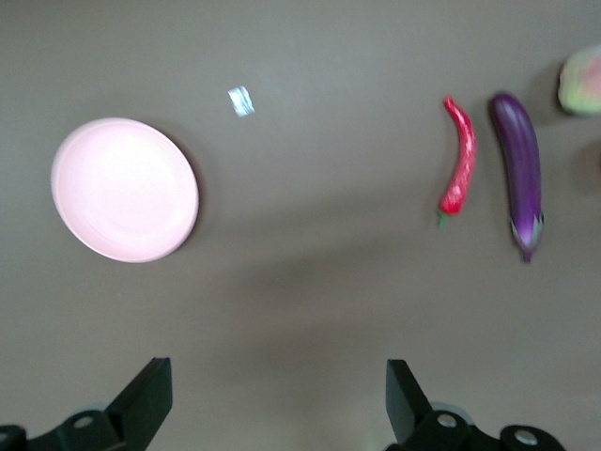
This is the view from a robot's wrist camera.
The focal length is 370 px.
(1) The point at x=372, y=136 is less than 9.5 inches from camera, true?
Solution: no
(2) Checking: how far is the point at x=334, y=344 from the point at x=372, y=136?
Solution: 12.9 inches
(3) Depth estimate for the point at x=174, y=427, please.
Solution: 24.6 inches
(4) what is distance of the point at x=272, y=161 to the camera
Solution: 20.3 inches
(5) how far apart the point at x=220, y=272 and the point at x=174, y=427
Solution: 11.9 inches
